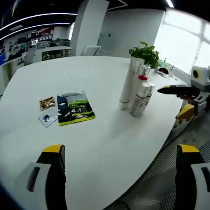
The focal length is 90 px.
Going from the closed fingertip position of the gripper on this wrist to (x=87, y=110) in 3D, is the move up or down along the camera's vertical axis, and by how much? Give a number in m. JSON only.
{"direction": "up", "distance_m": 0.032}

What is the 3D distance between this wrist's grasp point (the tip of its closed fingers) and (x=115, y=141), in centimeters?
11.9

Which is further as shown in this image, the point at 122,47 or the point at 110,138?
the point at 122,47

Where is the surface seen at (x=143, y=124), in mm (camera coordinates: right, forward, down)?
(129, 291, 69)

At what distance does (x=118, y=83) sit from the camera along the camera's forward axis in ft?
1.722

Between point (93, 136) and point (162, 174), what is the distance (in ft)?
0.692

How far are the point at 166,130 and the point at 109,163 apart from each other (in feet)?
0.786

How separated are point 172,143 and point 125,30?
3356 mm

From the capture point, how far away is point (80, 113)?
0.963ft

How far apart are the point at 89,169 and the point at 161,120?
0.317 m

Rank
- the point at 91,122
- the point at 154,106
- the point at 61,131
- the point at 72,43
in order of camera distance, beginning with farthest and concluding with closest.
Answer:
1. the point at 72,43
2. the point at 154,106
3. the point at 91,122
4. the point at 61,131

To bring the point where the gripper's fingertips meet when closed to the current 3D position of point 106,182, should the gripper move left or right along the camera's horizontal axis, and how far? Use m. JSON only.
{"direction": "left", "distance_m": 0.023}

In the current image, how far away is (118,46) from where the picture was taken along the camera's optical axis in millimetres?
2716

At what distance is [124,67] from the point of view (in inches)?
35.33

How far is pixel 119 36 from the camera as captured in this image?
8.309ft

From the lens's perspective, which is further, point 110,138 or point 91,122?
point 91,122

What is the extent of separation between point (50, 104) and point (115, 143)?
0.264m

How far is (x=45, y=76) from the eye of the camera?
478 mm

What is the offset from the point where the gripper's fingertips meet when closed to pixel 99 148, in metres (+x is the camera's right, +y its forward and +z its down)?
(-0.035, 0.088, 0.057)

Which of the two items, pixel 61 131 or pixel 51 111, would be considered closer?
pixel 61 131

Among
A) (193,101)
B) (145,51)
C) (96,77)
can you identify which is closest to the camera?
(193,101)

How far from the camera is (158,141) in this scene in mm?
238

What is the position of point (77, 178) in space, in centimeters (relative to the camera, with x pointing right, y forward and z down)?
(-6.6, 14.3, 15.2)

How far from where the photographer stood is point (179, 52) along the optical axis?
1.478 metres

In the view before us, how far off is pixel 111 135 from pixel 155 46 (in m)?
2.727

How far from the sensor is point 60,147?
96 mm

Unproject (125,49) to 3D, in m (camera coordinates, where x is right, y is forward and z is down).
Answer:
(0.609, 2.573, -1.827)
